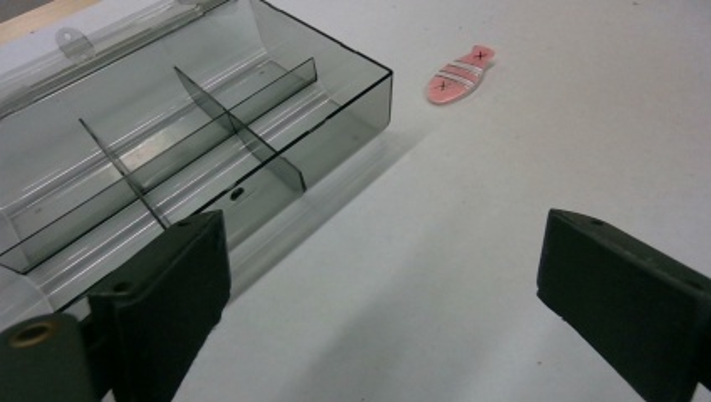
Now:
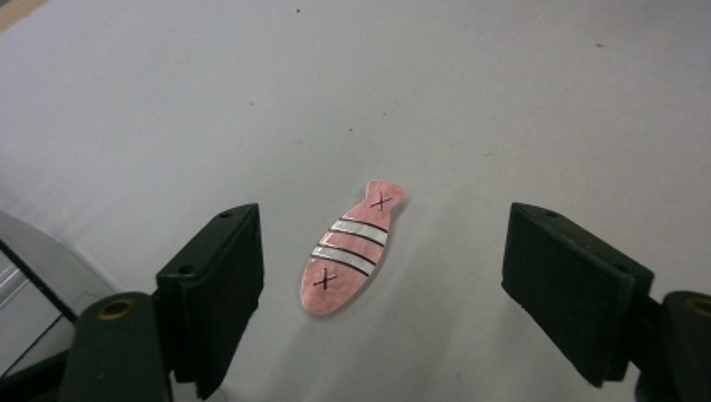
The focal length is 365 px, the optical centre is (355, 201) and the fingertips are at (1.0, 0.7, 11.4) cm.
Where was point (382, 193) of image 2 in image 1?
[481, 52]
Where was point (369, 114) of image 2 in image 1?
[474, 19]
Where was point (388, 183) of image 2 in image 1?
[485, 47]
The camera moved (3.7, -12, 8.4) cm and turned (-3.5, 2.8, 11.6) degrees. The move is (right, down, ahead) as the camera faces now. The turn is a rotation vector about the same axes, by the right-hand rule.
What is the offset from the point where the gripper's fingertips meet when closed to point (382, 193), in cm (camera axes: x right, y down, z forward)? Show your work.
Match in image 1: (481, 52)
Lens distortion: small
Without the rotation = (481, 52) rotated by (3.5, -2.8, -11.6) degrees = (430, 7)
Disparity in y = 7 - 193 = -186 px
Pixels from centre = 7 - 201 = -194 px
Depth = (focal length × move down - pixels from centre × move ahead) / disparity = (365 × (-12) - (-194) × 8.4) / (-186) = (-4380 - (-1629.6)) / (-186) = -2750.4 / (-186) = 14.8 cm
Right of the camera = (x - centre x) × depth / focal length = (382 - 355) × 14.8 / 365 = 1.1 cm
Down from the camera = (y - centre y) × depth / focal length = (193 - 201) × 14.8 / 365 = -0.3 cm
From the fingertips = (right, down, depth) - fingertips = (1.1, -0.3, 14.8) - (1.0, 0.7, 11.4) = (0.1, -1.0, 3.4) cm
If I closed now, would that point be between the fingertips? no
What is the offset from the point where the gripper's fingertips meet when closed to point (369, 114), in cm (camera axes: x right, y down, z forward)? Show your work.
Match in image 1: (474, 19)
Lens distortion: small
Without the rotation = (474, 19) rotated by (3.5, -2.8, -11.6) degrees = (417, -26)
Disparity in y = -26 - 114 = -140 px
Pixels from centre = -26 - 201 = -227 px
Depth = (focal length × move down - pixels from centre × move ahead) / disparity = (365 × (-12) - (-227) × 8.4) / (-140) = (-4380 - (-1906.8)) / (-140) = -2473.2 / (-140) = 17.7 cm
Right of the camera = (x - centre x) × depth / focal length = (369 - 355) × 17.7 / 365 = 0.7 cm
Down from the camera = (y - centre y) × depth / focal length = (114 - 201) × 17.7 / 365 = -4.2 cm
From the fingertips = (right, down, depth) - fingertips = (0.7, -4.2, 17.7) - (1.0, 0.7, 11.4) = (-0.3, -4.9, 6.3) cm
If I closed now, would that point be between the fingertips? no
